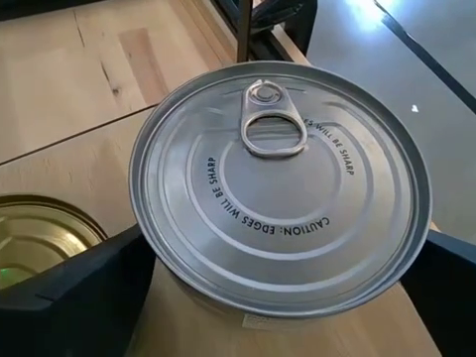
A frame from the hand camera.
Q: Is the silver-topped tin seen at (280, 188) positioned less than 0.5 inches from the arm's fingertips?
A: no
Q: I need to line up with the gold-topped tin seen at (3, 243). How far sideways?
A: Best guess: 4.8 inches to the left.
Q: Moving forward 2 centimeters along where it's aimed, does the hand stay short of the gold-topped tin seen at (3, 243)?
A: yes
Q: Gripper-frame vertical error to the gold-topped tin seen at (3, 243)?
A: Shift 0.9 inches down.
